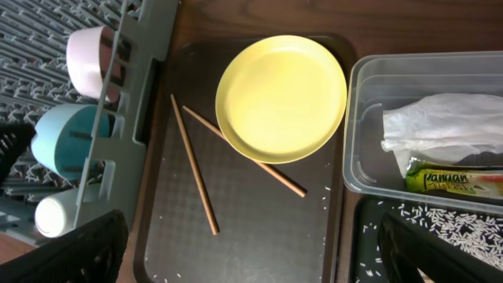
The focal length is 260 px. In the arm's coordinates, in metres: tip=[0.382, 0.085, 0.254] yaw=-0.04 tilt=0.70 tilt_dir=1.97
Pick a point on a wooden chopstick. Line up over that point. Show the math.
Wooden chopstick: pixel (299, 191)
Where the gripper would land: (315, 203)
Gap right in the picture ~ -0.020 m
Gap up in the picture ~ 0.015 m
Picture right, in the arm's axes = (cos(yaw), sin(yaw)) = (cos(-0.04), sin(-0.04)) = (0.999, -0.040)
Picture up, in the arm's axes = (-sin(yaw), cos(yaw)) = (0.040, 0.999)
Move = gap right * picture right + gap up * picture up = -0.020 * (0.999, -0.040) + 0.015 * (0.040, 0.999) = (-0.019, 0.016) m
Goal = tip + move = (0.382, 0.085) + (-0.019, 0.016) = (0.363, 0.101) m
Distance to move = sqrt((-0.019)**2 + 0.016**2) = 0.025 m
Lined up before the move (within 0.02 m)? 0.025 >= 0.02, so no
